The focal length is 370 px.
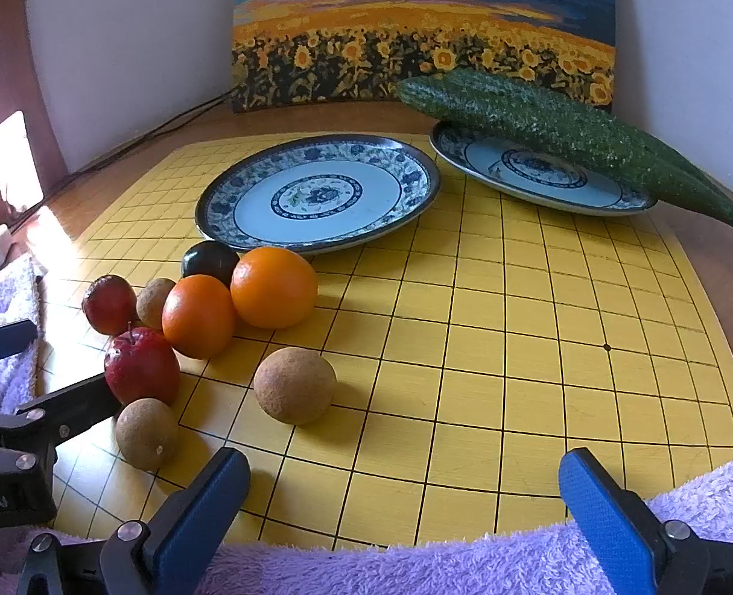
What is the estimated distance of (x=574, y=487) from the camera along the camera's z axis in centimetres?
8.2

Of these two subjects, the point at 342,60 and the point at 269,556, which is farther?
the point at 342,60

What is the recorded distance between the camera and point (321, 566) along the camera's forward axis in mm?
77

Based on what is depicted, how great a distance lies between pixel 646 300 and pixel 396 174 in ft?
0.55

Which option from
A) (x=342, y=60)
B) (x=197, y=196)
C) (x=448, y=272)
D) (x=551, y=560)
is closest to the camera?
(x=551, y=560)

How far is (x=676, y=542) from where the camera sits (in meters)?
0.04

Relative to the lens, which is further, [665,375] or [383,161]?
[383,161]

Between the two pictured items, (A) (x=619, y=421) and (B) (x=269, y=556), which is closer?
(B) (x=269, y=556)

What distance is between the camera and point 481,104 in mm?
233

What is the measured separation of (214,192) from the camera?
0.22 metres

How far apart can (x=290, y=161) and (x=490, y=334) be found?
0.645 ft

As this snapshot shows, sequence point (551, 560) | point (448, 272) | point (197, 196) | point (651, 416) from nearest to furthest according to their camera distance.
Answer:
point (551, 560) < point (651, 416) < point (448, 272) < point (197, 196)

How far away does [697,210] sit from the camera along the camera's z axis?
0.542ft

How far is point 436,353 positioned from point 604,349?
74 millimetres

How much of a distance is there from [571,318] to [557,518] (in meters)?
0.09

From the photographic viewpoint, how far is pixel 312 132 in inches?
13.27

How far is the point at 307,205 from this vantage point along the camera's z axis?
0.705 ft

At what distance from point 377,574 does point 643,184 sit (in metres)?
0.25

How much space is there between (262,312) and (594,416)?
13.1 centimetres

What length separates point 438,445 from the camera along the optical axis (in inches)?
4.42

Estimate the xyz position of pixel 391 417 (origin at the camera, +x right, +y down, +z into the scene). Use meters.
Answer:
(0.008, 0.041, 0.121)

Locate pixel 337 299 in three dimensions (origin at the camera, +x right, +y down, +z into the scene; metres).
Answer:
(-0.013, 0.001, 0.163)

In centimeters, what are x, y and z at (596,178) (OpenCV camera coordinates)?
(17.2, -9.7, 23.5)
